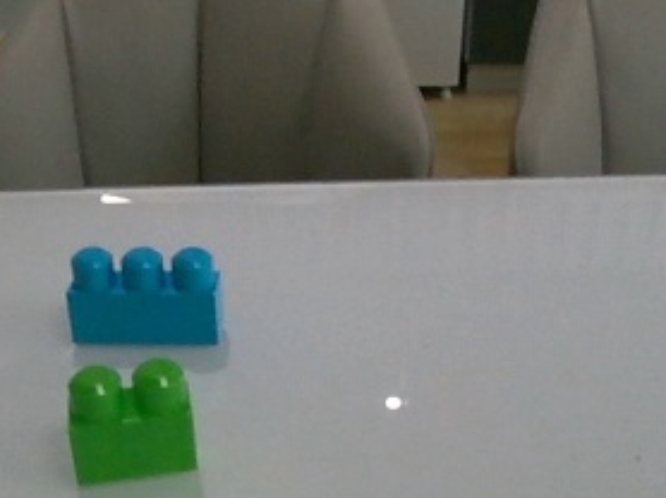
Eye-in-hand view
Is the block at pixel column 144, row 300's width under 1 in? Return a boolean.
False
